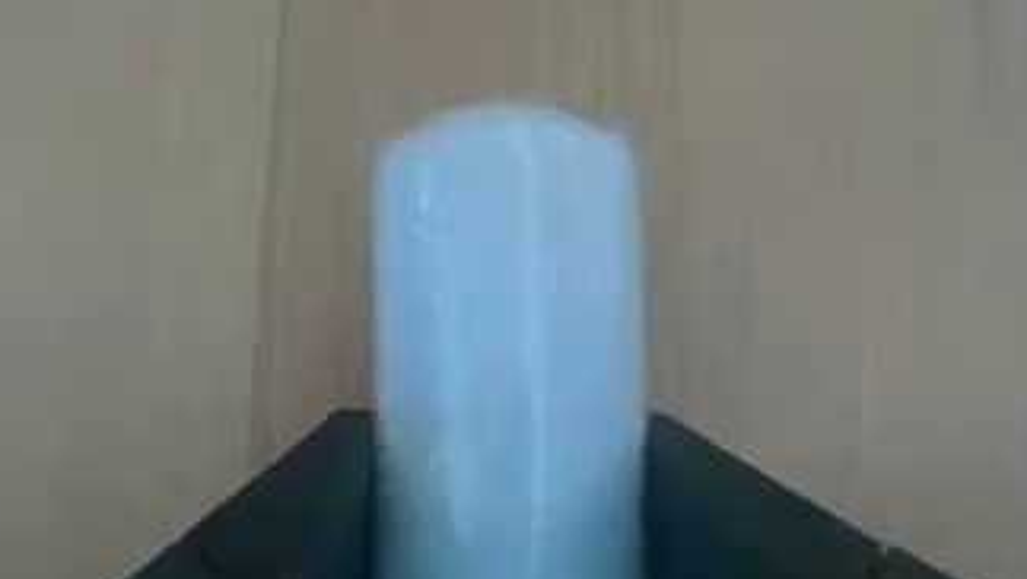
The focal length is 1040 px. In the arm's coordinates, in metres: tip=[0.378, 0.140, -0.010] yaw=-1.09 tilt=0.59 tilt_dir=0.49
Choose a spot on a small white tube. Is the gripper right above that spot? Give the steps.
Small white tube: pixel (507, 275)
Spot straight below the gripper: (503, 485)
Offset right in the image ≈ -0.001 m
Offset up in the image ≈ 0.017 m
Image right, in the arm's axes = (cos(yaw), sin(yaw)) = (cos(-1.09), sin(-1.09)) = (0.462, -0.887)
Image up, in the arm's axes = (-sin(yaw), cos(yaw)) = (0.887, 0.462)
Move = offset right * image right + offset up * image up = -0.001 * (0.462, -0.887) + 0.017 * (0.887, 0.462) = (0.015, 0.009) m
Goal = tip + move = (0.378, 0.140) + (0.015, 0.009) = (0.393, 0.149) m
Distance to move = sqrt(0.015^2 + 0.009^2) = 0.017 m
Lined up (within 0.02 m)? 0.017 < 0.02, so yes
